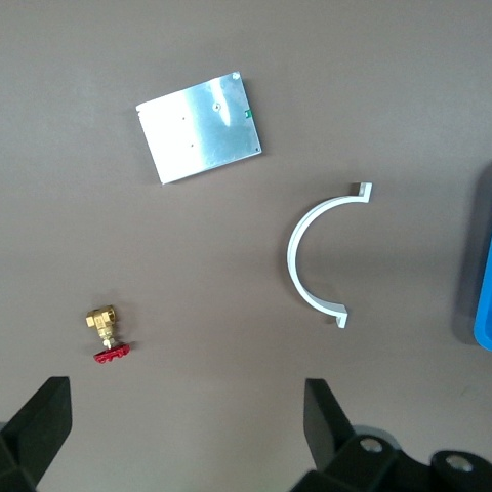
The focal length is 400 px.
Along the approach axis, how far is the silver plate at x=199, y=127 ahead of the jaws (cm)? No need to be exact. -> roughly 33 cm
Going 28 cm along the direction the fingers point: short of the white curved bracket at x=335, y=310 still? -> yes
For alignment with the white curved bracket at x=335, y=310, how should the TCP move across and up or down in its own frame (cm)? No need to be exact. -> right 18 cm, down 5 cm
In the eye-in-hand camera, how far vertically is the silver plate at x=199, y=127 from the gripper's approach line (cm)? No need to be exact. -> up 18 cm
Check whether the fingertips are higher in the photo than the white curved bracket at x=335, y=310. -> no
